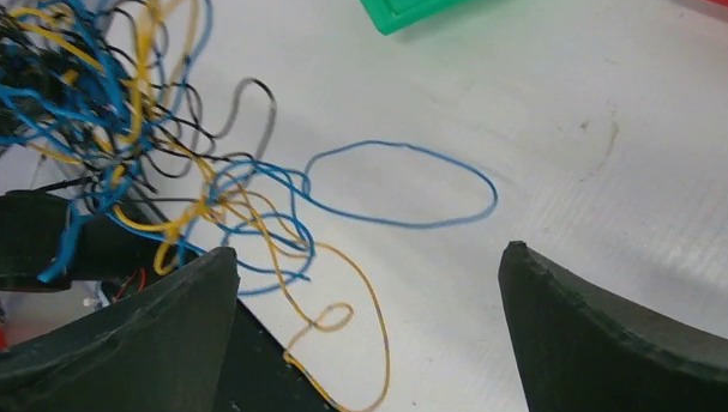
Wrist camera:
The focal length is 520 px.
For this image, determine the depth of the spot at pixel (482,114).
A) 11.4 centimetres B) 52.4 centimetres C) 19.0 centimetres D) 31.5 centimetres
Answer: D)
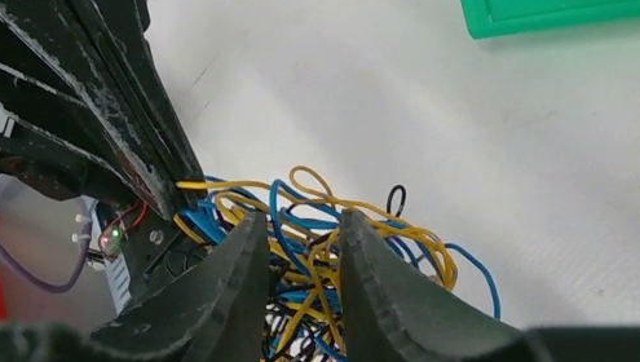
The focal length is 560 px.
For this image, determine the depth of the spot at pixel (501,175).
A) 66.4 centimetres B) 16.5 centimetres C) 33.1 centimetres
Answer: C)
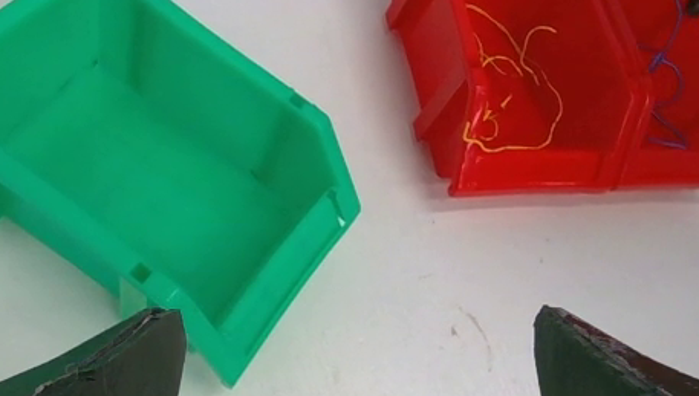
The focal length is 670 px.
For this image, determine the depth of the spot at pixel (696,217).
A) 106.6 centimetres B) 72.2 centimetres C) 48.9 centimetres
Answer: C)
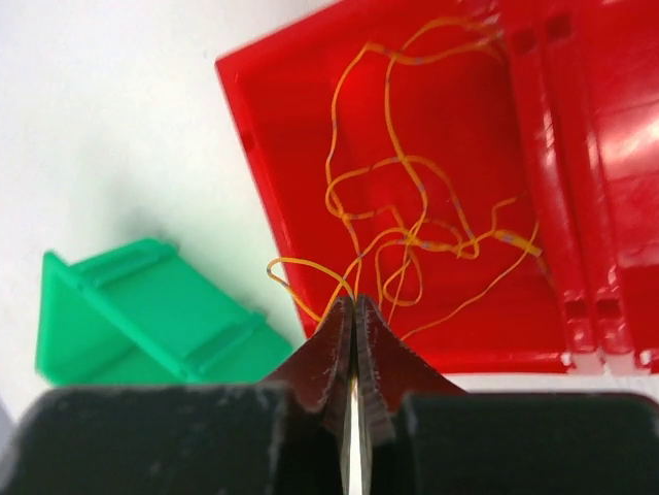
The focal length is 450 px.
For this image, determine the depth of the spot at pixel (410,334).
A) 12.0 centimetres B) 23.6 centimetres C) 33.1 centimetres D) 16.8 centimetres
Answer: B)
